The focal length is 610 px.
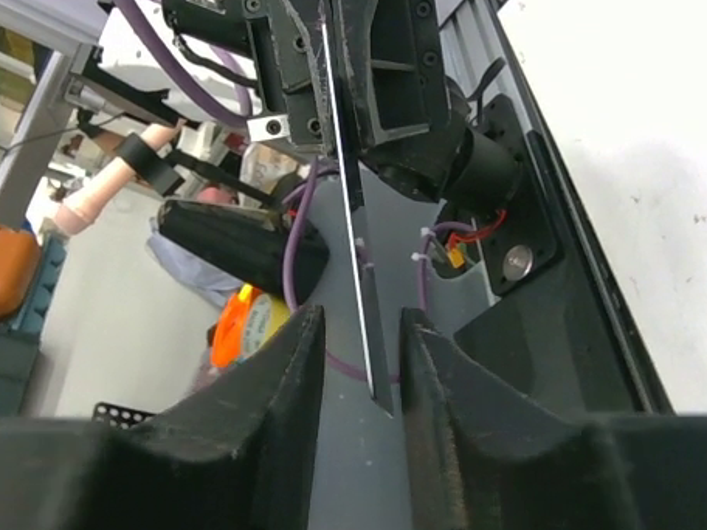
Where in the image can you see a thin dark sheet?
(357, 244)

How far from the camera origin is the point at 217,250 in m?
0.74

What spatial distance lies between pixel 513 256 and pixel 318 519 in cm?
33.0

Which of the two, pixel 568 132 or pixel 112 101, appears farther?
pixel 112 101

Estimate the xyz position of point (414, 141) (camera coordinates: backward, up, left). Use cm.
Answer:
(-42.5, 8.7, -4.3)

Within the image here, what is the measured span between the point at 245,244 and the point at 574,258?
42.7 centimetres

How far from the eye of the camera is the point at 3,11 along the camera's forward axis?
659 mm

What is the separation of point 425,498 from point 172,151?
0.85m

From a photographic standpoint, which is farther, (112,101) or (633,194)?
(112,101)

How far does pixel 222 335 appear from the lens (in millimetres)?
904

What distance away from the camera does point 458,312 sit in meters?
0.53

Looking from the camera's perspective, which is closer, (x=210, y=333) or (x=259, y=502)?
(x=259, y=502)

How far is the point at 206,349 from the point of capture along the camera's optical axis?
2782 millimetres

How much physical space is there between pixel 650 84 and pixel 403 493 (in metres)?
0.38

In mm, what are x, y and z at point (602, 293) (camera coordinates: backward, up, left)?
(-410, -19, -169)

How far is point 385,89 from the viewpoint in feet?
0.72

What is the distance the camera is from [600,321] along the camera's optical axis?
1.322ft

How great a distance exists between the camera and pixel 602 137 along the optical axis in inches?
17.82
